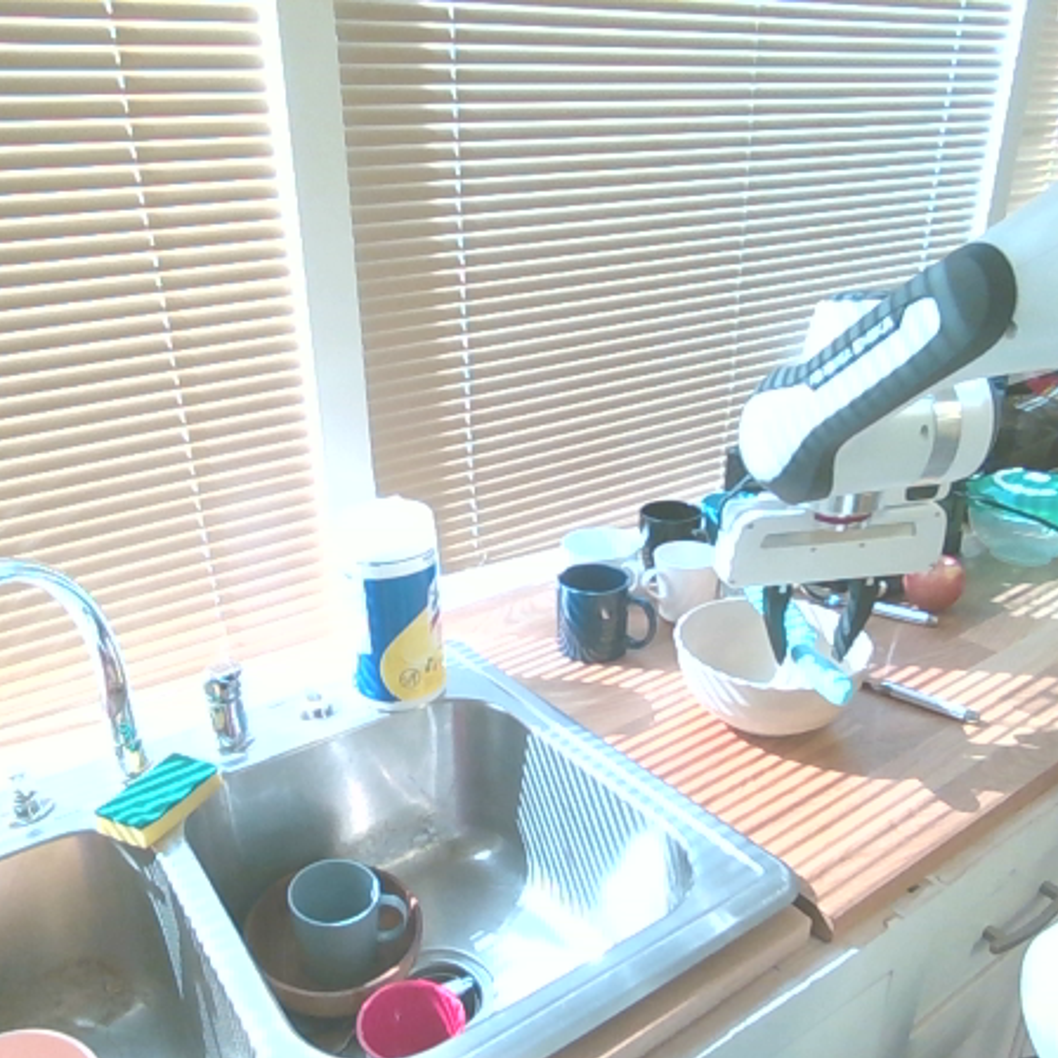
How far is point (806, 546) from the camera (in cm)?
81.9
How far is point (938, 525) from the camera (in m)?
0.810
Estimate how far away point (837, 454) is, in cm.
62.9
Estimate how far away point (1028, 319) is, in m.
0.480
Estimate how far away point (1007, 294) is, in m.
0.482
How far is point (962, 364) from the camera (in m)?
0.513
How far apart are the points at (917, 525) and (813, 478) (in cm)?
23.5
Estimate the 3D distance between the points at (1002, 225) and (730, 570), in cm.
38.0
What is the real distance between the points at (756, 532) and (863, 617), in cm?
15.3
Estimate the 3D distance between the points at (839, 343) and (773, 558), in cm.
27.5
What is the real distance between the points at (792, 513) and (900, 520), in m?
0.100
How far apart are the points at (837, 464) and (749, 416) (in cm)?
7.1
